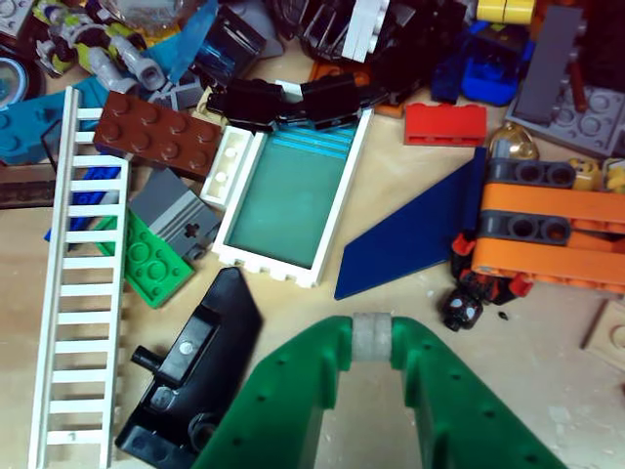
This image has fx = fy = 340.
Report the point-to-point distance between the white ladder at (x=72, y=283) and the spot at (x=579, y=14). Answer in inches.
I get 5.9 inches.
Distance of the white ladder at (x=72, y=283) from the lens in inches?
3.8 inches.
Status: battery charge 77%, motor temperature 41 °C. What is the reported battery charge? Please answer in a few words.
77% battery charge
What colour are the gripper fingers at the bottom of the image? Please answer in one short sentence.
The gripper fingers are green.
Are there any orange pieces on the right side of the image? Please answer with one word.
Yes
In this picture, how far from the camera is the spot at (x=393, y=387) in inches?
I'd estimate 3.3 inches.
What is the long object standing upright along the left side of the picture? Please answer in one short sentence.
It is a toy ladder.
